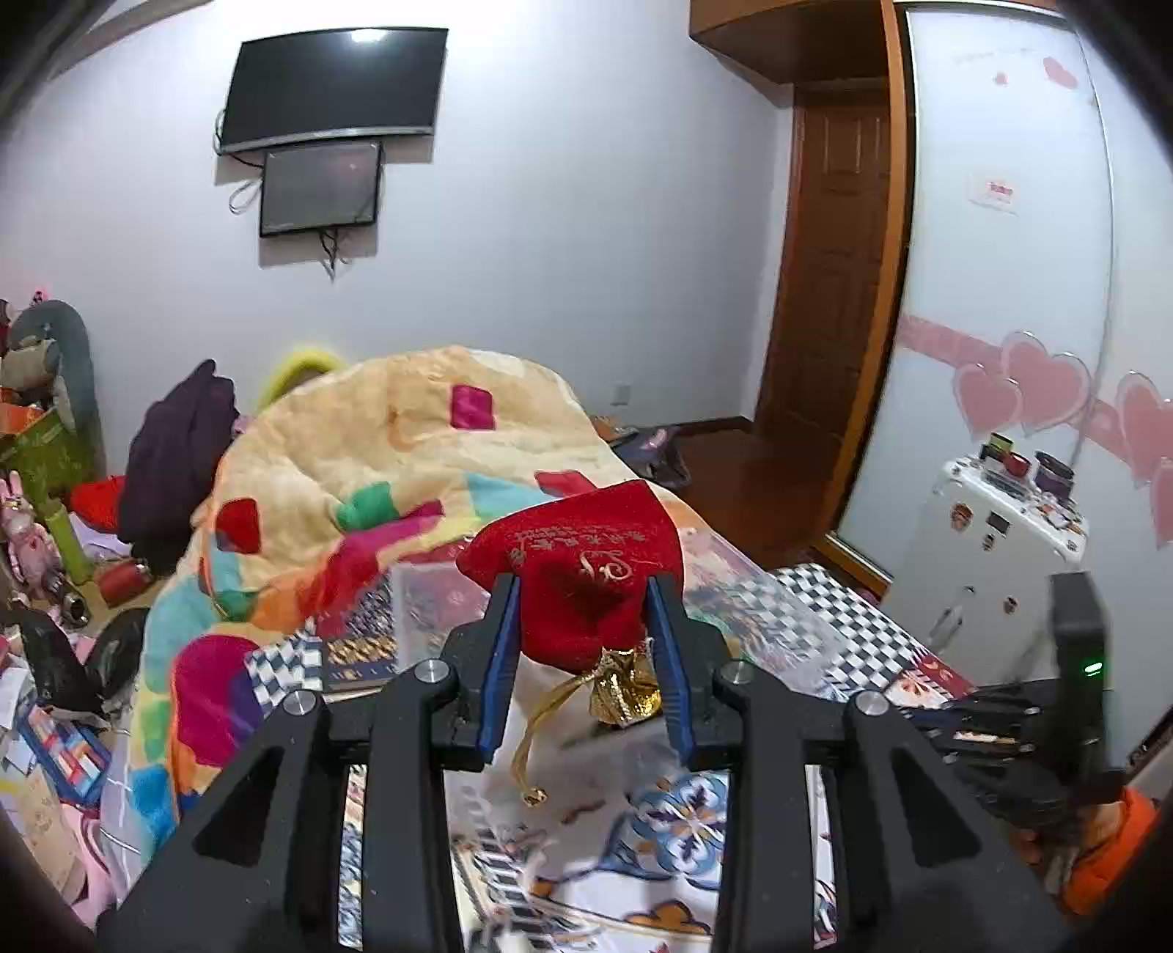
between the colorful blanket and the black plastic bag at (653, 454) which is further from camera That would be the black plastic bag.
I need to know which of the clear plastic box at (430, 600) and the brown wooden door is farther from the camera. The brown wooden door, it's more distant.
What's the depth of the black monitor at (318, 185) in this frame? 98.7 cm from the camera.
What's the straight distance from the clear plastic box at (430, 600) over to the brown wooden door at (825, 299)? ~215.9 cm
